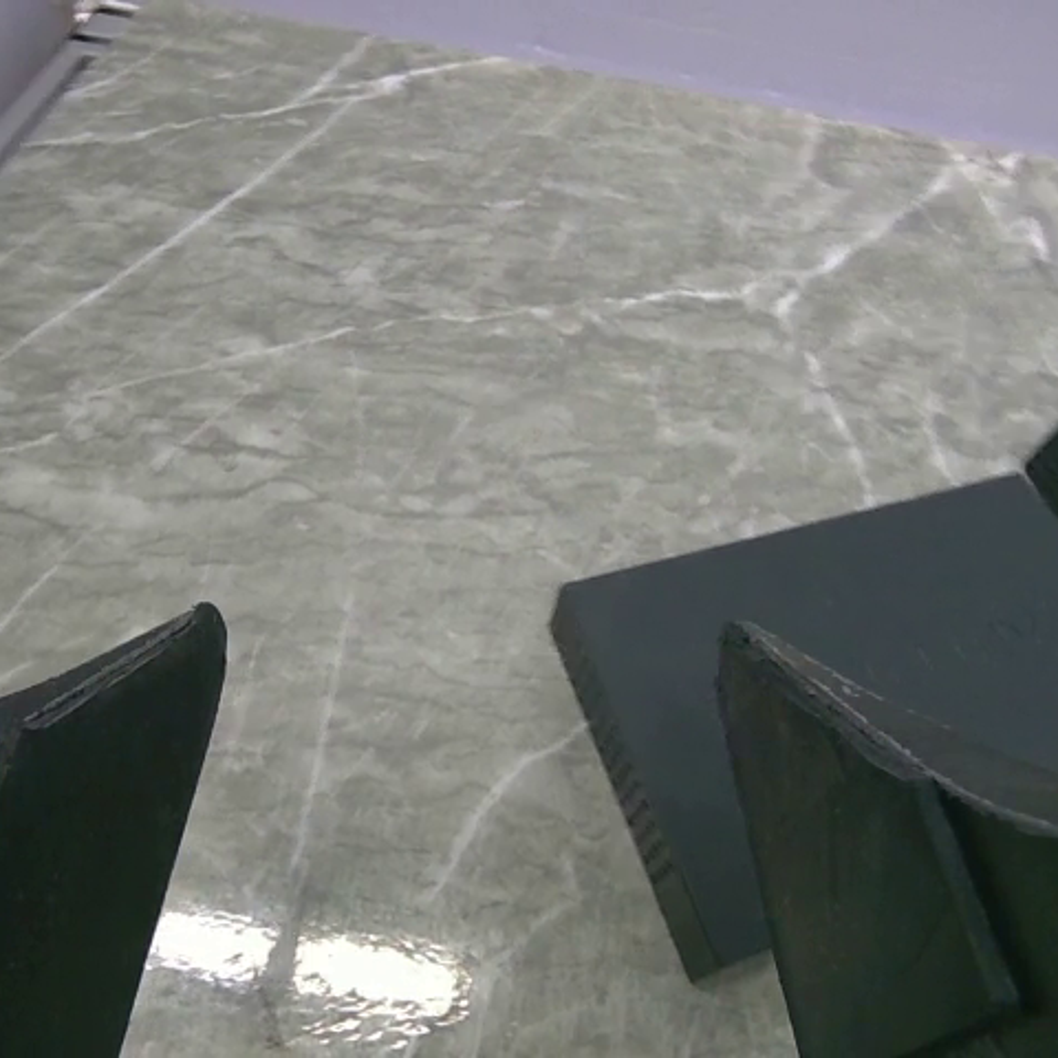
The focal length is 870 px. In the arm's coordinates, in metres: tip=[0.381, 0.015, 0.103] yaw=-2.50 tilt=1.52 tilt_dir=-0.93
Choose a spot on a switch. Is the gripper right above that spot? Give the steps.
Switch: at (902, 662)
Where the gripper would land: (442, 811)
Error right in the image ≈ 0.120 m
Error up in the image ≈ 0.037 m
Image right, in the arm's axes = (cos(yaw), sin(yaw)) = (cos(-2.50), sin(-2.50)) = (-0.801, -0.598)
Image up, in the arm's axes = (-sin(yaw), cos(yaw)) = (0.598, -0.801)
Move = error right × image right + error up × image up = 0.120 × (-0.801, -0.598) + 0.037 × (0.598, -0.801) = (-0.074, -0.101) m
Goal = tip + move = (0.381, 0.015) + (-0.074, -0.101) = (0.307, -0.086) m
Length of the move = √((-0.074)² + (-0.101)²) = 0.125 m
Lined up (within 0.02 m)? 0.125 ≥ 0.02, so no
